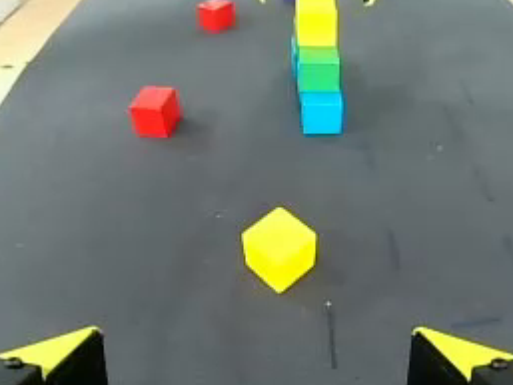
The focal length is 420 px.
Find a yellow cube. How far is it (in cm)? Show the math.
Pixel: (280, 246)
Opposite edges: (255, 223), (305, 273)
Size in pixels = sqrt((305 - 255)**2 + (273 - 223)**2) = 71 px
True size ~ 4.0 cm
Distance = focal length * true size / size in pixels = 420 * 4.0 / 71 = 23.7 cm
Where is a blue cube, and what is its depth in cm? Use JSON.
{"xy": [320, 106], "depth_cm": 31.4}
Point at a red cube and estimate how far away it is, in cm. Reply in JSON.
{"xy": [154, 110], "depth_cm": 32.0}
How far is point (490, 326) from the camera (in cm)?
21.1
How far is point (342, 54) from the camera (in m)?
0.412
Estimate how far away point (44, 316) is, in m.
0.232
